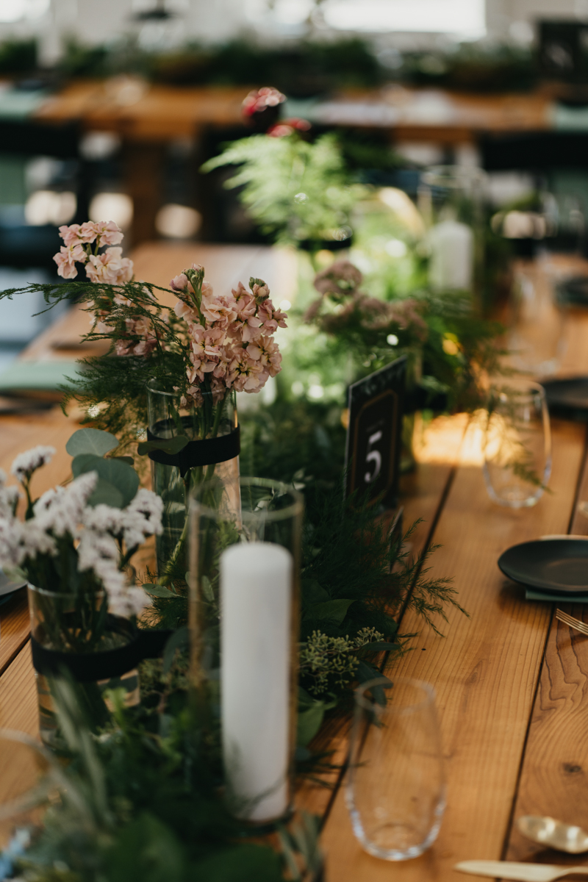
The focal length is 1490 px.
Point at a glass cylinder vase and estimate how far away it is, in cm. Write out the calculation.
Location: (248, 631)
Edge pixels: (242, 478), (259, 822)
Span in the image = sqrt((259 - 242)^2 + (822 - 478)^2) = 344 px
Actual span ≈ 23.7 cm
Distance = focal length * actual span / span in the image = 1490 * 23.7 / 344 = 102.7 cm
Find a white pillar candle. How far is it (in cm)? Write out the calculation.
Location: (256, 675)
Edge pixels: (254, 542), (256, 820)
Span in the image = sqrt((256 - 254)^2 + (820 - 542)^2) = 278 px
Actual span ≈ 18.8 cm
Distance = focal length * actual span / span in the image = 1490 * 18.8 / 278 = 100.8 cm
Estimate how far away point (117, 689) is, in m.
1.102
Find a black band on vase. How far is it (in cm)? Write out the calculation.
Location: (100, 658)
Edge pixels: (34, 667), (163, 647)
Span in the image = sqrt((163 - 34)^2 + (667 - 647)^2) = 131 px
Actual span ≈ 9.6 cm
Distance = focal length * actual span / span in the image = 1490 * 9.6 / 131 = 109.2 cm
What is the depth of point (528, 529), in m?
1.612
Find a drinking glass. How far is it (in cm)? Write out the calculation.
Location: (395, 768)
Edge pixels: (395, 678), (397, 860)
Span in the image = sqrt((397 - 395)^2 + (860 - 678)^2) = 182 px
Actual span ≈ 12.3 cm
Distance = focal length * actual span / span in the image = 1490 * 12.3 / 182 = 100.7 cm
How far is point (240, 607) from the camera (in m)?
0.988
